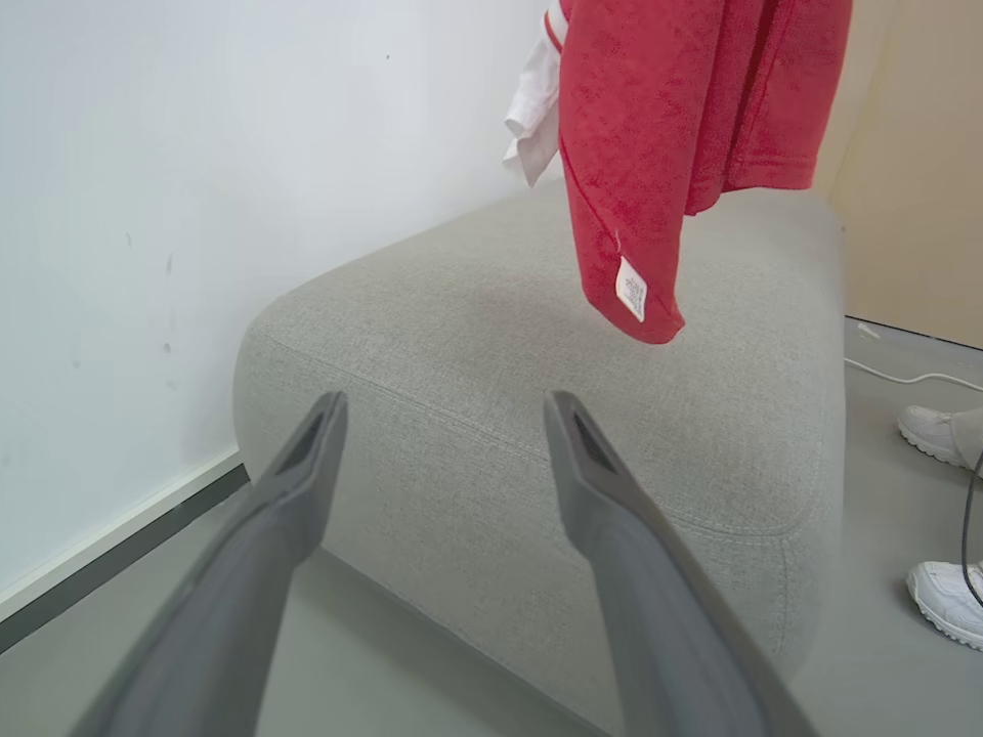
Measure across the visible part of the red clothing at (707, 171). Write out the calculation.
Actual size ≈ 13.3 cm
Edges: (565, 171), (812, 171)
Size in pixels = 812 - 565 = 247 px
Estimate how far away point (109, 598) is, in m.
0.575
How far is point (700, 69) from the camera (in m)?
0.238
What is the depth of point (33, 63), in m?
0.383
